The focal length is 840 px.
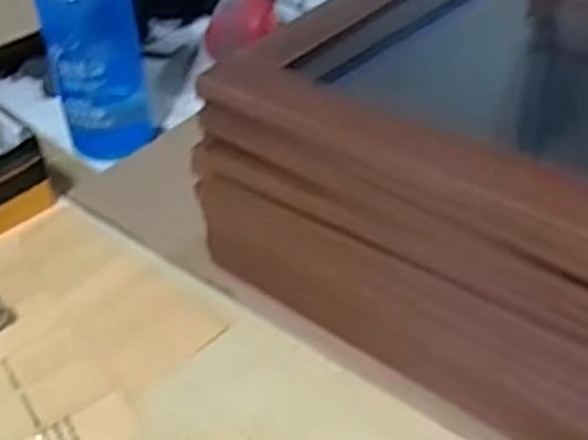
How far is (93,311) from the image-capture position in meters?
0.77

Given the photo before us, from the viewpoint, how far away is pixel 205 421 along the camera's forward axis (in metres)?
0.66

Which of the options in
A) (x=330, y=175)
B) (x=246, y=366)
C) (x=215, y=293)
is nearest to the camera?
(x=330, y=175)

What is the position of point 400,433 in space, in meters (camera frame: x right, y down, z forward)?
(0.077, 0.158, 0.632)

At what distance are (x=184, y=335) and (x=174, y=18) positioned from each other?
2.155ft

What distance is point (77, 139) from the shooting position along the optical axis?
3.246ft

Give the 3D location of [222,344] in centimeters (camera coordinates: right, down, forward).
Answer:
(-6.2, 10.6, 71.6)

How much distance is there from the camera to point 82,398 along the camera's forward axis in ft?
2.23

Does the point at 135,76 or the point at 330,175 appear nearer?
the point at 330,175

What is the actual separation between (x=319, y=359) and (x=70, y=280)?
0.864 feet

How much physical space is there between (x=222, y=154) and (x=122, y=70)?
301mm

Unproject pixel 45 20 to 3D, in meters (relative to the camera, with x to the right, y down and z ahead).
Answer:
(-0.268, -0.215, 0.886)

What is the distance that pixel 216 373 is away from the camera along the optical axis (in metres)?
0.69

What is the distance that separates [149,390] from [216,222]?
0.17 meters

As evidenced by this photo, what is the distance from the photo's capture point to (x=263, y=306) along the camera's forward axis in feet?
2.46

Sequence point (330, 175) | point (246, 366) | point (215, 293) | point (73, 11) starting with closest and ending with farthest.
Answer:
point (330, 175)
point (246, 366)
point (215, 293)
point (73, 11)

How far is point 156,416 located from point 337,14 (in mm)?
355

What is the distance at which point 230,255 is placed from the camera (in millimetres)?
784

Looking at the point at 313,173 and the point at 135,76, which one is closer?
the point at 313,173

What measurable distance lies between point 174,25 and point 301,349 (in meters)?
0.69

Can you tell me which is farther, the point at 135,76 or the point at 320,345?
the point at 135,76

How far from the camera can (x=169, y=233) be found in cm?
84.0

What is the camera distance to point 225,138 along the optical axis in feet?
2.24
